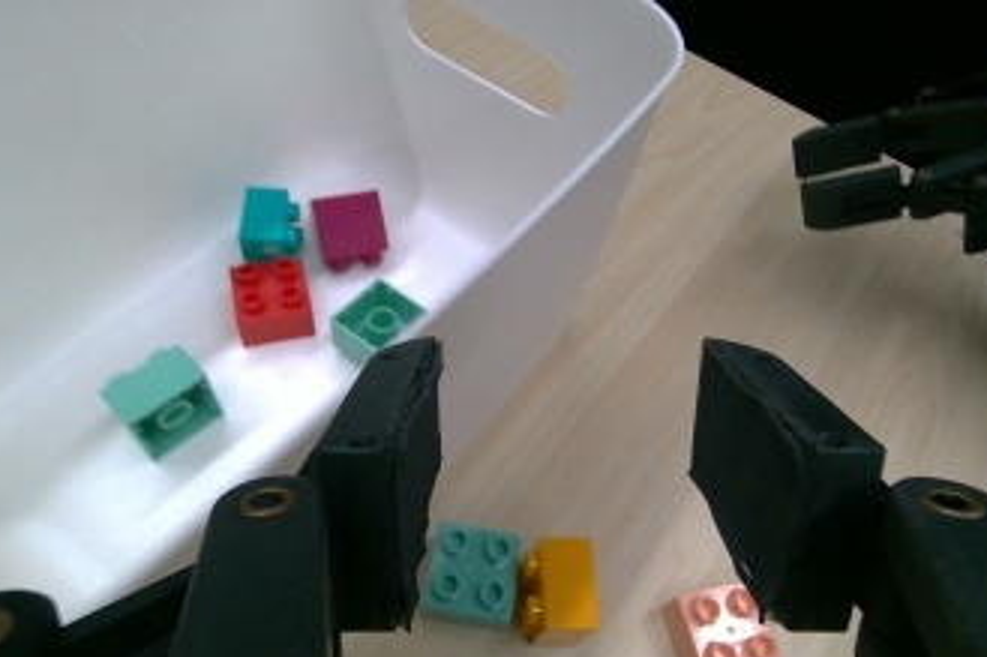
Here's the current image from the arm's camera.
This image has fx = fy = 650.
Q: Pick the item nearer the photo's left edge: the pink brick at (724, 634) or the teal brick at (472, 574)?
A: the teal brick
Q: If a detector's box slid from the pink brick at (724, 634) onto the teal brick at (472, 574) by mistake, did it slide right or left?
A: left
